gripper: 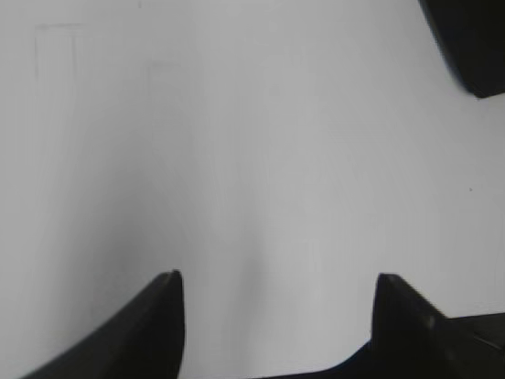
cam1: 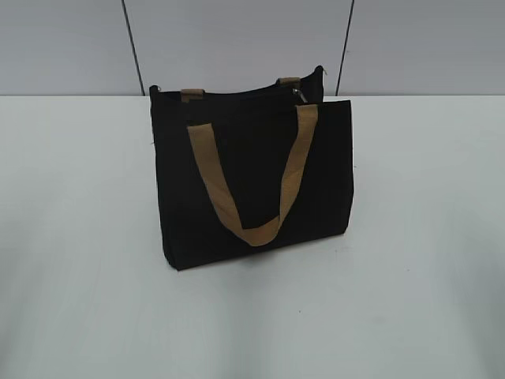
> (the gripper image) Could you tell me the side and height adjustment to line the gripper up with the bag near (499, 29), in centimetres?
right by 13 cm; up by 7 cm
